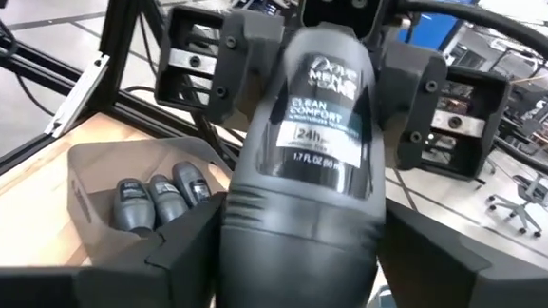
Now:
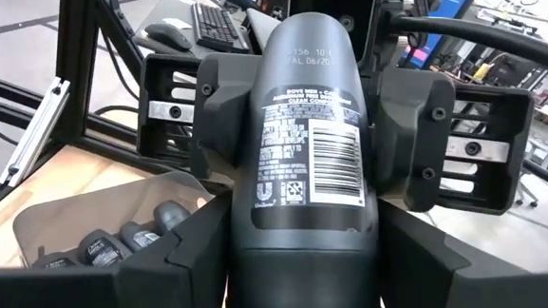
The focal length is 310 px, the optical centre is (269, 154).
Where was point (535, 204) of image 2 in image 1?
[538, 234]
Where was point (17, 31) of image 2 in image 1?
[47, 27]
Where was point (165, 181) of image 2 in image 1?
[183, 143]
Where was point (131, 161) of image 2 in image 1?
[152, 130]
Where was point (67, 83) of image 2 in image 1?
[107, 57]
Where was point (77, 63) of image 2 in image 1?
[118, 40]
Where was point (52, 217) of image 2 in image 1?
[91, 156]
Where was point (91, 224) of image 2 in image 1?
[119, 171]
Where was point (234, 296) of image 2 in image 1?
moved
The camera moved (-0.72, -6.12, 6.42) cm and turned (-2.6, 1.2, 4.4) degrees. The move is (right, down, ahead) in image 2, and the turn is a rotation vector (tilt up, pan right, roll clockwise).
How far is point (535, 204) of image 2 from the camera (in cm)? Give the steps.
In image 1: (538, 234)
Lens distortion: small
Without the rotation = (538, 234) rotated by (2.6, -1.2, -4.4) degrees = (529, 198)
Shift in x = 529 - 535 = -6 px, too small to triangulate
Estimated depth: about 395.8 cm
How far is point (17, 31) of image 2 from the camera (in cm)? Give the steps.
In image 1: (47, 27)
Lens distortion: small
Without the rotation = (47, 27) rotated by (2.6, -1.2, -4.4) degrees = (23, 27)
Shift in x = 23 - 17 = 6 px, too small to triangulate
Estimated depth: about 233.0 cm
